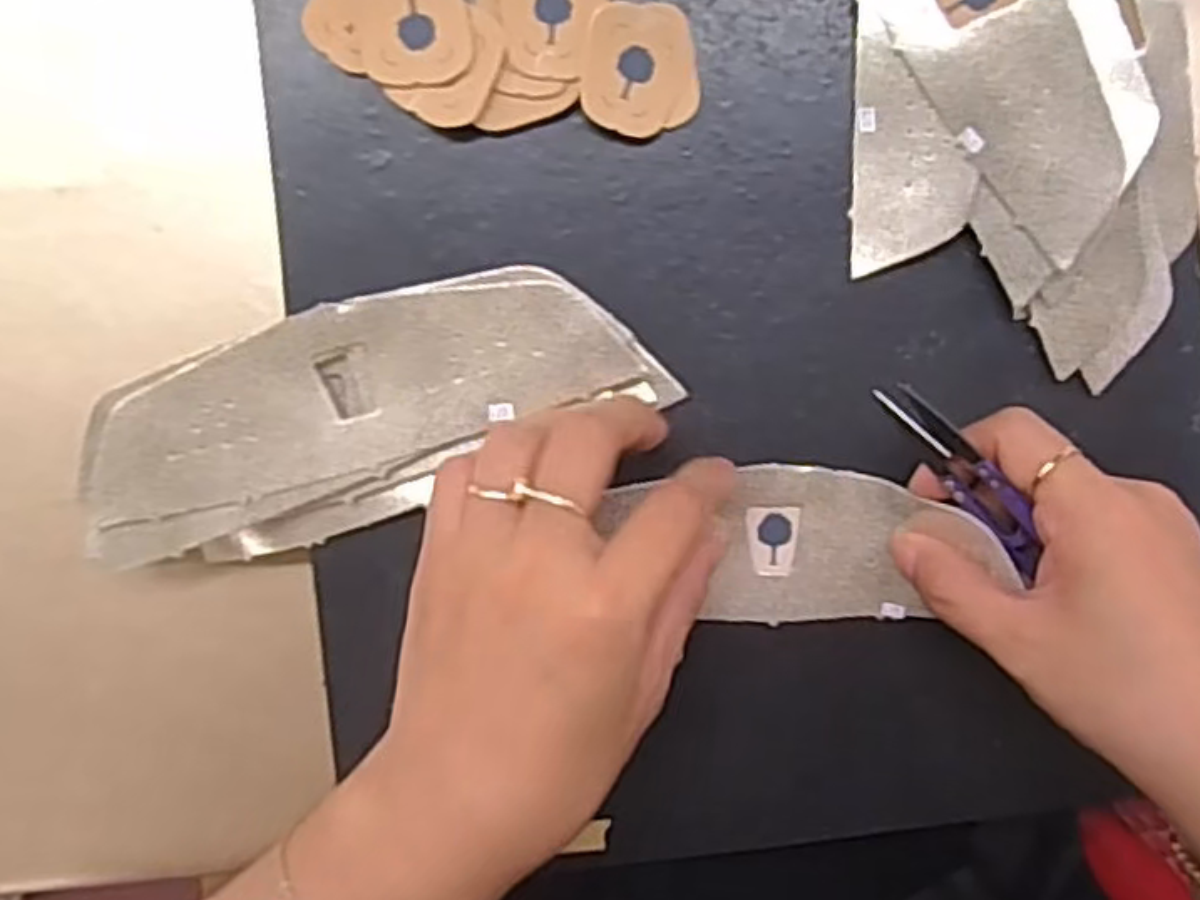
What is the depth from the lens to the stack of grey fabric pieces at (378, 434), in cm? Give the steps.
Opposite edges: (88, 533), (631, 331)
Physical size across the line of sight ≈ 18.2 cm
Size in the image = √((631 - 88)² + (533 - 331)²) = 579 px
Focal length ≈ 1080 px
Depth = focal length × physical size / size in the image = 1080 × 18.2 / 579 = 33.9 cm
